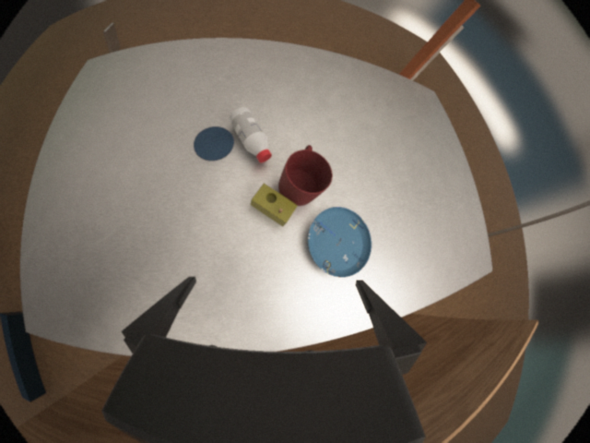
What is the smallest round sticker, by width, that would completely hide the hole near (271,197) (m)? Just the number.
0.021

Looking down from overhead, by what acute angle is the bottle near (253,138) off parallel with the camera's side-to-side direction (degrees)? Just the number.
58

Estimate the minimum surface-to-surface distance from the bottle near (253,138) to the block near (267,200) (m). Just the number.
0.052

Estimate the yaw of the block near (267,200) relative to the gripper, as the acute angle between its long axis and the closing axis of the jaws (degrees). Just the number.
31

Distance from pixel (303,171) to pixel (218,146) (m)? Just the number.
0.195

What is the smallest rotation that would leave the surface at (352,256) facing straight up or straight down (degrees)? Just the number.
0

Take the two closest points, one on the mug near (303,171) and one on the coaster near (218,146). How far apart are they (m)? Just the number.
0.121

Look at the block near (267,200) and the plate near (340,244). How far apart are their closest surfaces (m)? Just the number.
0.043

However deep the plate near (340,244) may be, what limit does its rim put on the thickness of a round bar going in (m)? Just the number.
0.143

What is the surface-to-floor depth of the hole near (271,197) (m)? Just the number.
0.015

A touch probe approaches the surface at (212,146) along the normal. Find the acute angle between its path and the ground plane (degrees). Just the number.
90

